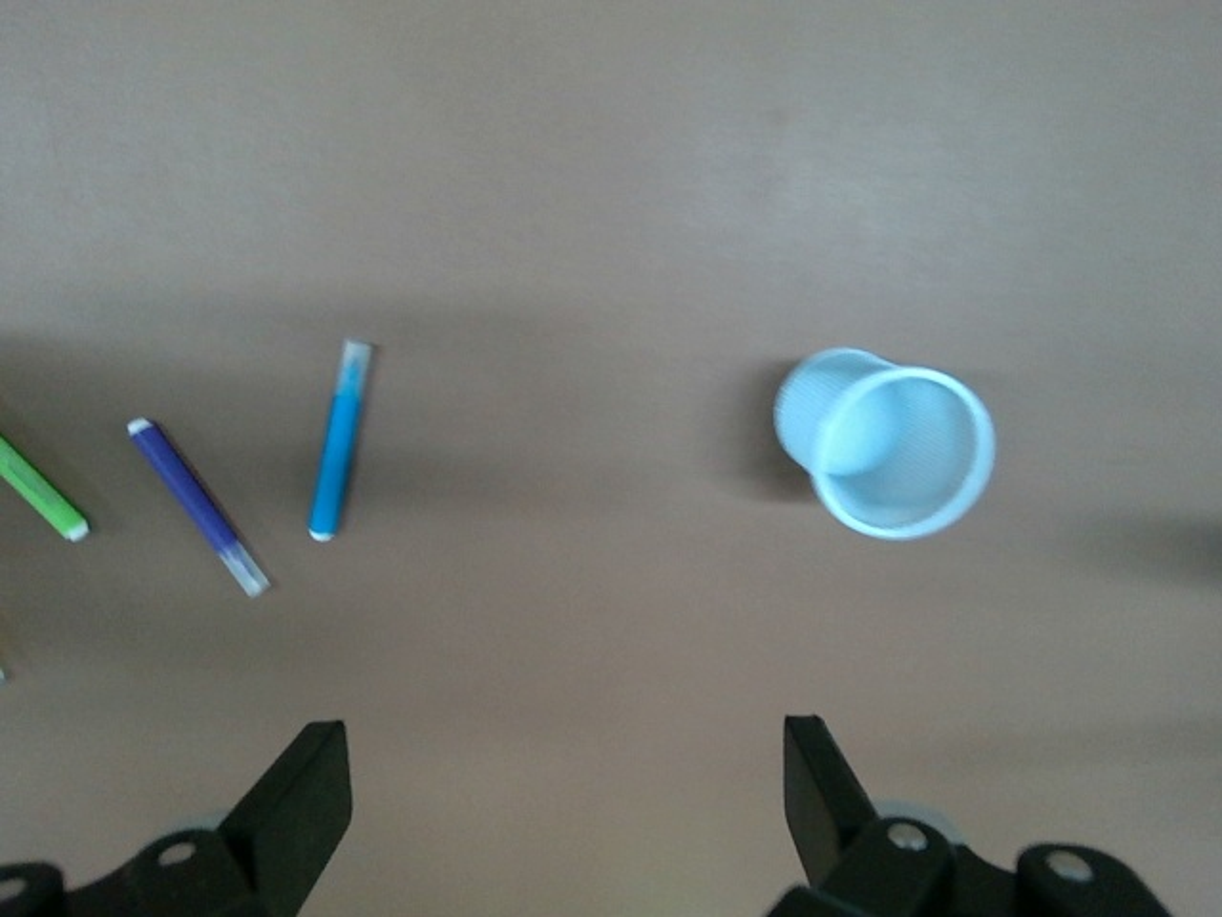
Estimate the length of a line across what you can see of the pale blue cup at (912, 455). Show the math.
Actual size ≈ 12.5 cm
Edges: (773, 417), (988, 476)
Apparent size = sqrt((988 - 773)^2 + (476 - 417)^2) = 223 px
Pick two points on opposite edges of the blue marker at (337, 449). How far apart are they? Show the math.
Actual size ≈ 13.1 cm
Edges: (320, 539), (359, 342)
Apparent size = sqrt((359 - 320)^2 + (539 - 342)^2) = 201 px
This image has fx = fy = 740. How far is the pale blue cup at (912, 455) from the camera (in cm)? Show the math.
Depth = focal length * actual size / apparent size = 740 * 12.5 / 223 = 41.5 cm
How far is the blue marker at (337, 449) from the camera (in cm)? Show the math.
Depth = focal length * actual size / apparent size = 740 * 13.1 / 201 = 48.2 cm
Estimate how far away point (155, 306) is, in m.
0.450
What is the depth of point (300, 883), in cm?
12.4
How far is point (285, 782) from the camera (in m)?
0.124
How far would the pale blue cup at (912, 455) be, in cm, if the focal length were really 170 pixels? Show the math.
Depth = focal length * actual size / apparent size = 170 * 12.5 / 223 = 9.5 cm
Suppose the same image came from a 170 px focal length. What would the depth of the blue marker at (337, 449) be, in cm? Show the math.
Depth = focal length * actual size / apparent size = 170 * 13.1 / 201 = 11.1 cm
